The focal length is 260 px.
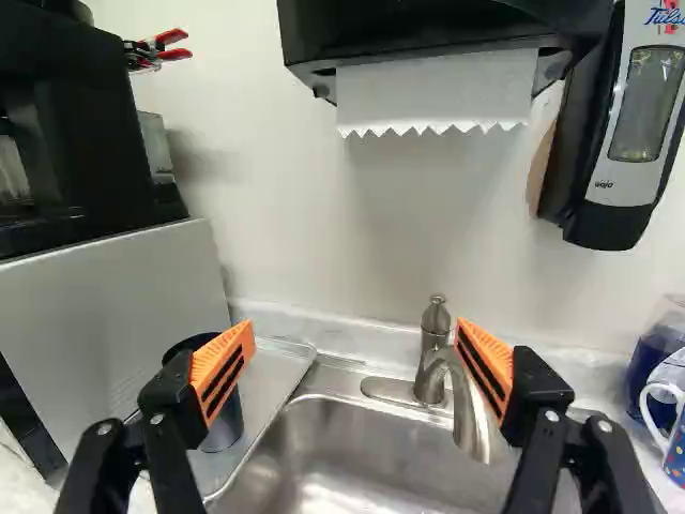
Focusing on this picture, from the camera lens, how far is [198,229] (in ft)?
1.686

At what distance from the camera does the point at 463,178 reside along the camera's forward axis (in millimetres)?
440

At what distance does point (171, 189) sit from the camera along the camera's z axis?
50.0 centimetres

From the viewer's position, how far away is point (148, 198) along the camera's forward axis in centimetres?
43.4

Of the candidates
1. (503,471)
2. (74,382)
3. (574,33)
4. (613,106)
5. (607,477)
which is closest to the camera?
(607,477)

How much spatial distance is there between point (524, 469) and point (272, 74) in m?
0.612

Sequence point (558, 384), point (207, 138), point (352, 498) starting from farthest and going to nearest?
point (207, 138), point (352, 498), point (558, 384)

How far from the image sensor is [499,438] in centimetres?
23.0

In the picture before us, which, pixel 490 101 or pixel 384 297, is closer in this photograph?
pixel 490 101

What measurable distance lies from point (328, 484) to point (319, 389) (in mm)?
192

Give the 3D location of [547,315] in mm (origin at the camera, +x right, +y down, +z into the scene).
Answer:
(367, 89, 475)

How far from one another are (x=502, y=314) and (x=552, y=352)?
4.31 inches

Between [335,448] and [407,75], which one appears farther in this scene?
[335,448]

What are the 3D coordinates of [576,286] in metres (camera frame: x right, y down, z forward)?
(0.397, 0.033, 0.445)

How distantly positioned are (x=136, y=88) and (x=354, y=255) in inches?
24.17

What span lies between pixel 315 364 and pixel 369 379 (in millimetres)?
130

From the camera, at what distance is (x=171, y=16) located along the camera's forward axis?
0.482 metres

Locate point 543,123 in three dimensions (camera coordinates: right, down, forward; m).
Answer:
(0.293, -0.221, 0.383)

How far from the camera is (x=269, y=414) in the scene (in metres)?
0.453

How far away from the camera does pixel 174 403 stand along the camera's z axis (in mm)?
106

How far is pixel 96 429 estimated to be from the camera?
0.322ft

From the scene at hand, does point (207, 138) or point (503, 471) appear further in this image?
point (207, 138)

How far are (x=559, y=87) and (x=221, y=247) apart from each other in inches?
28.54
